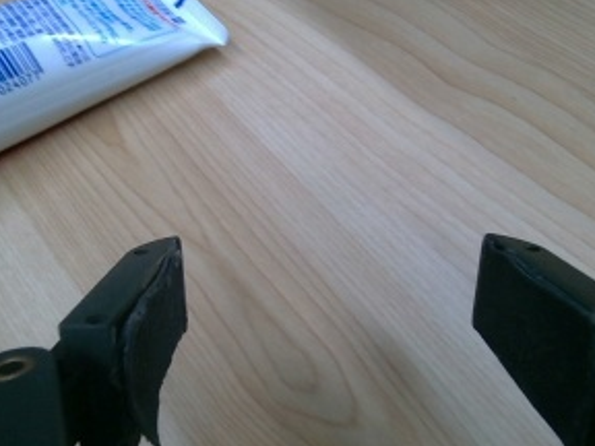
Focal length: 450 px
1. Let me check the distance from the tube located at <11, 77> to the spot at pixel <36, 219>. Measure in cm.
roughly 5 centimetres
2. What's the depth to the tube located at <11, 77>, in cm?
roughly 14 centimetres
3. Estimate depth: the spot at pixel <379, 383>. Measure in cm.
roughly 13 centimetres
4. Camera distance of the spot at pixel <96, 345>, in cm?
roughly 6 centimetres
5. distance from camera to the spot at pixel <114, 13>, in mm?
roughly 162 millimetres
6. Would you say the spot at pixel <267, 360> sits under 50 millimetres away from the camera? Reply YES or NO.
NO
